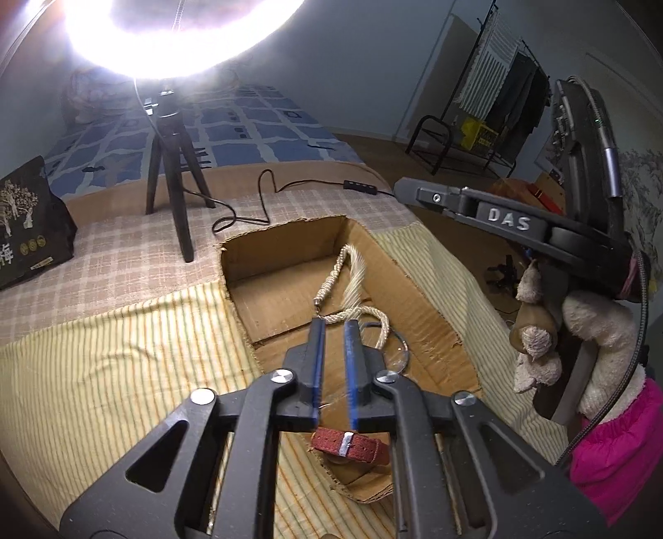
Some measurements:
depth from camera for the red woven watch strap at [352, 446]
In m, please.
0.142
Is the gap between the camera and the spot at [209, 302] smaller than 0.16 m? (yes/no)
No
Depth check: is the cut-open cardboard box at [290, 249] in front of the spot at [194, 309] from the camera's point of view? (yes/no)
No
